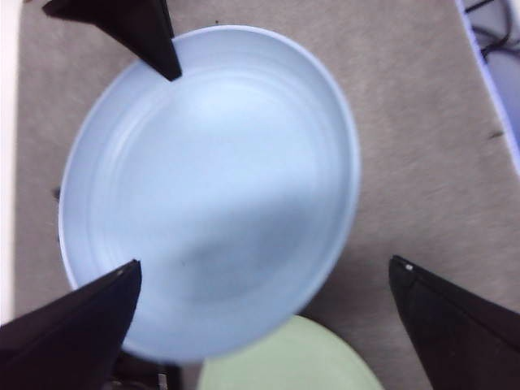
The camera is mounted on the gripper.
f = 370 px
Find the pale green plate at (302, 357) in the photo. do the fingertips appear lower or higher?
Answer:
Higher.
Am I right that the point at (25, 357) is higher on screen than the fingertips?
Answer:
No.
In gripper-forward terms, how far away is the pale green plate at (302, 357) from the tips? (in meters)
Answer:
0.147 m.
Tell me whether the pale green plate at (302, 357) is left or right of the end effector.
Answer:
Right.
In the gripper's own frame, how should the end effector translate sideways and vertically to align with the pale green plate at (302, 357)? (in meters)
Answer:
Right by 0.033 m, then down by 0.182 m.
